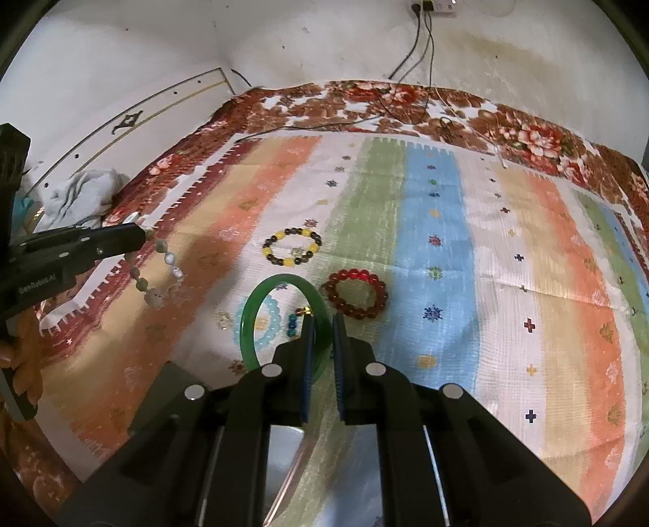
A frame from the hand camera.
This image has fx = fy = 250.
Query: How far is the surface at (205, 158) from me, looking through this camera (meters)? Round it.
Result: 0.62 meters.
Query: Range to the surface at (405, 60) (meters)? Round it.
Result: 0.68 meters.
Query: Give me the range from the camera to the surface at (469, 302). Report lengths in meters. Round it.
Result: 0.26 meters.
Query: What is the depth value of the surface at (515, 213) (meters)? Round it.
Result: 0.36 meters.
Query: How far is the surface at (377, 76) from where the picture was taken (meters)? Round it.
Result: 0.78 meters.
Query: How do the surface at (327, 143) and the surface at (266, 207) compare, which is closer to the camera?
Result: The surface at (266, 207).
